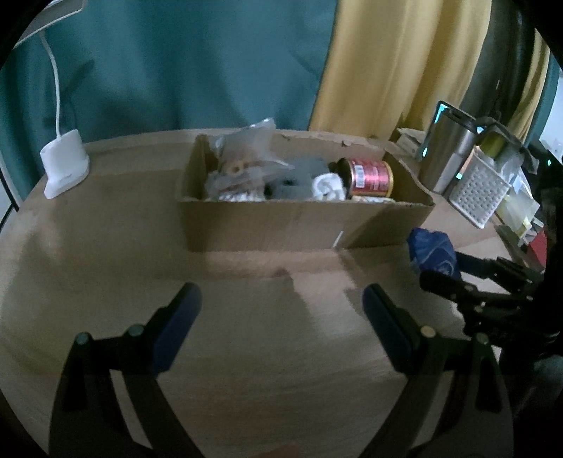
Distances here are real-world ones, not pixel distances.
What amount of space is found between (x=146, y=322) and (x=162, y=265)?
0.057 metres

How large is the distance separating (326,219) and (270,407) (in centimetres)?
15.5

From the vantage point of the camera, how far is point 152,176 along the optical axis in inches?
10.52

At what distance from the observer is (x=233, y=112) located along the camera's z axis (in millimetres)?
385

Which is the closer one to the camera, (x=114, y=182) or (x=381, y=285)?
(x=381, y=285)

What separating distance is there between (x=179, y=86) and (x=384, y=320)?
442mm

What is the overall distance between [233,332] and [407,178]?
257 millimetres

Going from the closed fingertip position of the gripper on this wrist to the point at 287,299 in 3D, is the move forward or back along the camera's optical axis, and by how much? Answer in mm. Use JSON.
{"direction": "forward", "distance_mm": 46}

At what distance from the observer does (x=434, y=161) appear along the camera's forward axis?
1.032 feet

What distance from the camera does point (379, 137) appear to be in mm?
489

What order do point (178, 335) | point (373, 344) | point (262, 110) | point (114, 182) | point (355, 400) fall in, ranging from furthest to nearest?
point (262, 110) > point (114, 182) > point (373, 344) > point (355, 400) > point (178, 335)

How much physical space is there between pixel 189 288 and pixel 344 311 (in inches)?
5.26

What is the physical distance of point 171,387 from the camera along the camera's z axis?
4.32 inches

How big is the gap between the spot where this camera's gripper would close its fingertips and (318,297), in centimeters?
6.7

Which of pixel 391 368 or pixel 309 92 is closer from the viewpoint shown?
pixel 391 368

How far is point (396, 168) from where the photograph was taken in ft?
0.833

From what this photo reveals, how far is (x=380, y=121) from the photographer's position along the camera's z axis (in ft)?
1.467

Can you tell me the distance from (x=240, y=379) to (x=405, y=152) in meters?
0.572

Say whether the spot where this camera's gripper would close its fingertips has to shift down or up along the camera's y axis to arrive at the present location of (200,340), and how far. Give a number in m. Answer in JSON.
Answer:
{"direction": "down", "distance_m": 0.052}

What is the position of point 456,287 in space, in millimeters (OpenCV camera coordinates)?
(133, 45, 116)

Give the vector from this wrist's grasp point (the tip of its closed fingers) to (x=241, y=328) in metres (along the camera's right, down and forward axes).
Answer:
(-0.028, 0.044, 0.022)

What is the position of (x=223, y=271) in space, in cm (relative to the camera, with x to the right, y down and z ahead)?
(-4.9, 4.0, 18.7)

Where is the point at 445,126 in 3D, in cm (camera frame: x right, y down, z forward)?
(29.1, -17.5, 26.3)

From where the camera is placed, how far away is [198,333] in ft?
0.473

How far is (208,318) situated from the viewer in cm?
15.4

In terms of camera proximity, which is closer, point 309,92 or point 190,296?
point 190,296

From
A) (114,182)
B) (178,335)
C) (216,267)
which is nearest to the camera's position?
(178,335)
